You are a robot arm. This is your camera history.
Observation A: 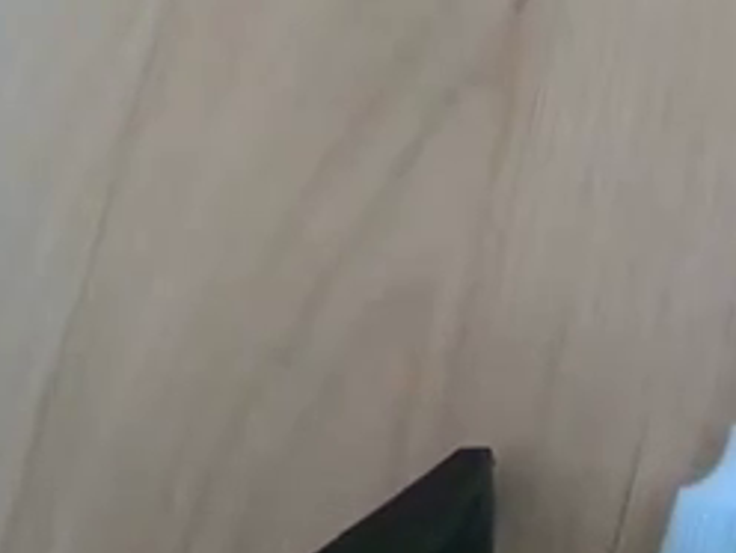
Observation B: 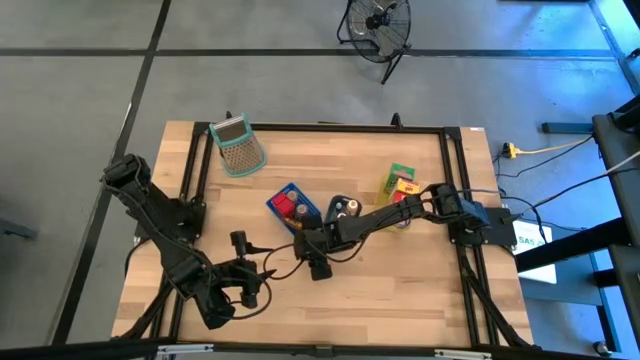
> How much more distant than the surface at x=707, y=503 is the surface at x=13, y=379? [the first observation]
2.2 centimetres.
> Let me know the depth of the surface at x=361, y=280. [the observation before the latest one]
11.6 centimetres.
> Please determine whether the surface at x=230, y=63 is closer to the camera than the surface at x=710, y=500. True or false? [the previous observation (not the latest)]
False.
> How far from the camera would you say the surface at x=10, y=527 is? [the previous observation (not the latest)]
11.6 centimetres.
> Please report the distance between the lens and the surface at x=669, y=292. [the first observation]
11.2 centimetres.
